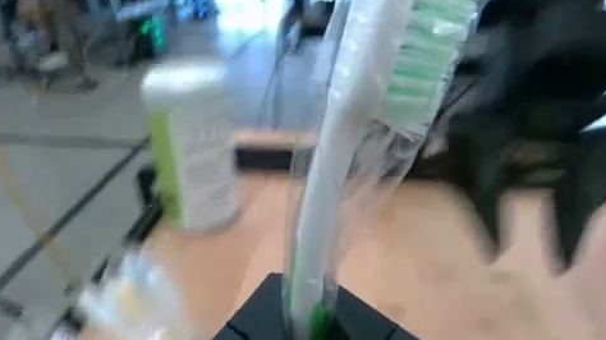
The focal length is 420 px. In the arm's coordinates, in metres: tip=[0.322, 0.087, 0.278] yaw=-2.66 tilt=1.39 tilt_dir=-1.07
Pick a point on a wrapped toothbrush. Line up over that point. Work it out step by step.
Wrapped toothbrush: pixel (350, 150)
Spot straight below the gripper: below the image
Error right in the image ~ 0.011 m
Error up in the image ~ -0.009 m (as if seen from straight overhead; perspective puts the point's pixel above the landing spot)
Image right, in the arm's axes = (cos(yaw), sin(yaw)) = (cos(-2.66), sin(-2.66)) = (-0.886, -0.463)
Image up, in the arm's axes = (-sin(yaw), cos(yaw)) = (0.463, -0.886)
Move = error right * image right + error up * image up = 0.011 * (-0.886, -0.463) + (-0.009) * (0.463, -0.886) = (-0.014, 0.003) m
Goal = tip + move = (0.322, 0.087) + (-0.014, 0.003) = (0.308, 0.090) m
Length of the move = sqrt((-0.014)**2 + 0.003**2) = 0.014 m
Already lined up (within 0.02 m)? 0.014 < 0.02, so yes
